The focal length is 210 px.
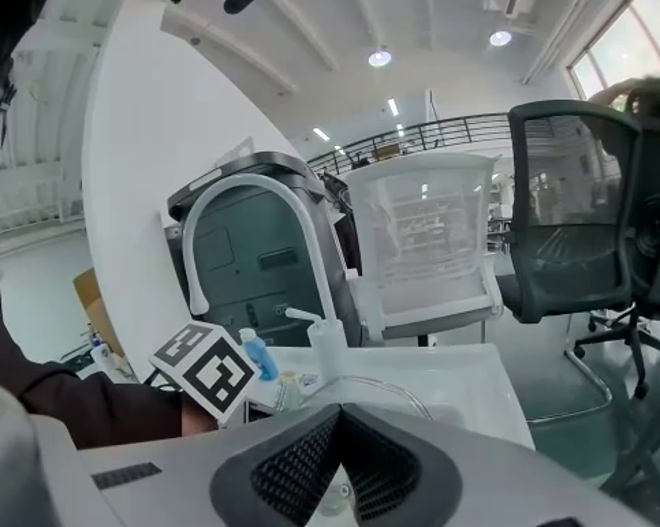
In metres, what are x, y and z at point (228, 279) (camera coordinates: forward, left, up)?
(0.671, 0.345, -0.045)

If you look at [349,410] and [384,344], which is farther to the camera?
[384,344]

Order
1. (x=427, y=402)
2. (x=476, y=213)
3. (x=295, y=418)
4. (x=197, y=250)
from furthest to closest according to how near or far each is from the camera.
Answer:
(x=197, y=250), (x=476, y=213), (x=427, y=402), (x=295, y=418)

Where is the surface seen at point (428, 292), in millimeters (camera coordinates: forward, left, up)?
(638, -328, -91)

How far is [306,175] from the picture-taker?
72.3cm

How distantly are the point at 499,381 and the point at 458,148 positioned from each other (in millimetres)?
6211

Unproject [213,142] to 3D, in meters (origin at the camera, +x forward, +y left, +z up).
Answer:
(1.916, 1.189, 1.284)

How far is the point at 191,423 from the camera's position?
130mm

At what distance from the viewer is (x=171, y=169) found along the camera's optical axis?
1.447m

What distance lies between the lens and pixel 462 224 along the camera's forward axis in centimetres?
60.3

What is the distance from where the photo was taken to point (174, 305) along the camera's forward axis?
0.634 meters

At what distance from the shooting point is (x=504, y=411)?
0.148 metres

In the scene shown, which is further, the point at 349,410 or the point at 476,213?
the point at 476,213

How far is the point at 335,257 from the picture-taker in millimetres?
831

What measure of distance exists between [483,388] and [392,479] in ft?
0.820

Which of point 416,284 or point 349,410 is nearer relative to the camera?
point 349,410

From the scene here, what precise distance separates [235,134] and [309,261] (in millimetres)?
2435

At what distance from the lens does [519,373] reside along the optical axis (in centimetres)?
64.8

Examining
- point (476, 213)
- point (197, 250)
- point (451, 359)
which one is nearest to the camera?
point (451, 359)

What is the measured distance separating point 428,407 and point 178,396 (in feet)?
0.966

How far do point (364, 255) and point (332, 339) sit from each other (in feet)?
1.364

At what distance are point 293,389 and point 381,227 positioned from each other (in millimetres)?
512

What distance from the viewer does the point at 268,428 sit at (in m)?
0.069
